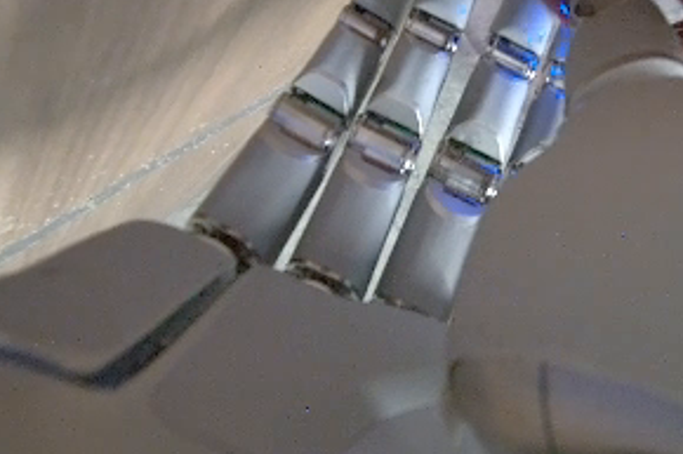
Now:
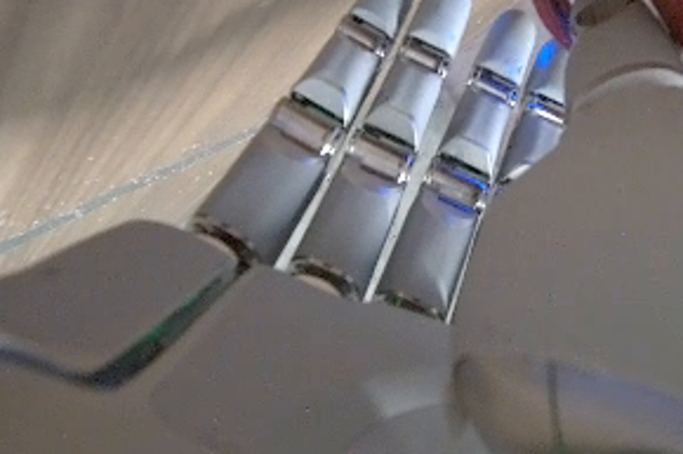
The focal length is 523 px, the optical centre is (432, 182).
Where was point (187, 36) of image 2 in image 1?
[169, 28]
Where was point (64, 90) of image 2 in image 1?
[39, 103]
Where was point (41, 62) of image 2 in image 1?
[1, 82]
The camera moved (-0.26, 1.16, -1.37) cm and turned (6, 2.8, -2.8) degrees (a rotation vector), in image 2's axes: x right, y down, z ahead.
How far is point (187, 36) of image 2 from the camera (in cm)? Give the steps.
Match in image 1: (169, 28)
Lens distortion: small, but non-square pixels can throw off triangulation
Depth ≈ 13.7 cm
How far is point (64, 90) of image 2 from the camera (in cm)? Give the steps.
Match in image 1: (39, 103)
Lens distortion: small
Corrected for the turn = (39, 103) rotated by (-6, -2.8, 2.8) degrees = (6, 136)
Parallax in x = 6 - 64 = -58 px
Pixels from centre = 6 - 432 = -426 px
Depth = (focal length · move right - pixels from centre · move ahead) / parallax = (523 · (-0.26) - (-426) · (-1.37)) / (-58) = (-135.98 - 583.62) / (-58) = -719.6 / (-58) = 12.4 cm
